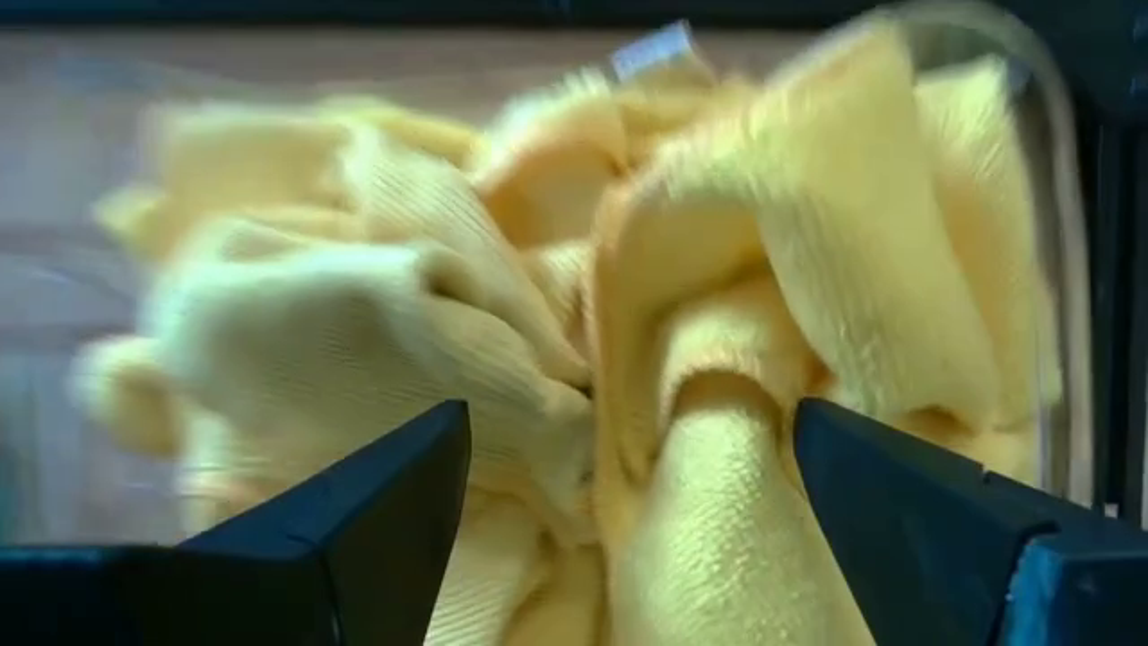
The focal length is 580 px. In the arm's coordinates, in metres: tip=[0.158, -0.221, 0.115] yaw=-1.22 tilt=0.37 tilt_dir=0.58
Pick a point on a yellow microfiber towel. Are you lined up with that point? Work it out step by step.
Yellow microfiber towel: at (397, 230)
Spot straight below the gripper: (638, 410)
Error right in the picture ≈ -0.050 m
Error up in the picture ≈ 0.038 m
Picture right, in the arm's axes = (cos(yaw), sin(yaw)) = (cos(-1.22), sin(-1.22)) = (0.344, -0.939)
Picture up, in the arm's axes = (-sin(yaw), cos(yaw)) = (0.939, 0.344)
Move = error right × picture right + error up × picture up = -0.050 × (0.344, -0.939) + 0.038 × (0.939, 0.344) = (0.018, 0.060) m
Target = tip + move = (0.158, -0.221) + (0.018, 0.060) = (0.176, -0.161) m
Distance to move = √(0.018² + 0.060²) = 0.063 m
Lined up (within 0.02 m)? 0.063 ≥ 0.02, so no
